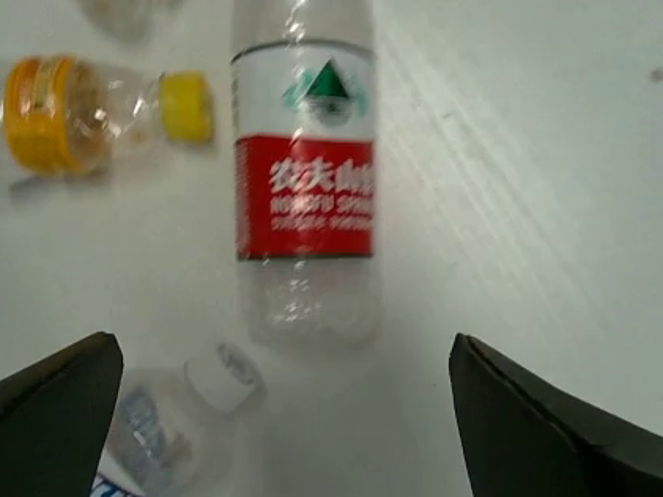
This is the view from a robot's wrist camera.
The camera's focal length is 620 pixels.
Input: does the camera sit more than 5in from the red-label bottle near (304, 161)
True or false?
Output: true
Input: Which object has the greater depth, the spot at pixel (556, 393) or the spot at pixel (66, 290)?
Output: the spot at pixel (66, 290)
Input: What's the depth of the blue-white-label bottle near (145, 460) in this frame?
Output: 10.3in
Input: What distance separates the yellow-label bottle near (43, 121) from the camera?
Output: 10.9in
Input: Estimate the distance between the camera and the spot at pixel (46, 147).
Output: 11.1in
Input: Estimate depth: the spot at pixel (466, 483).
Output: 12.1in
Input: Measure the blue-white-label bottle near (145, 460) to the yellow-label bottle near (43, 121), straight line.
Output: 6.2in
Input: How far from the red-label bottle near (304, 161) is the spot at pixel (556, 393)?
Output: 6.5in
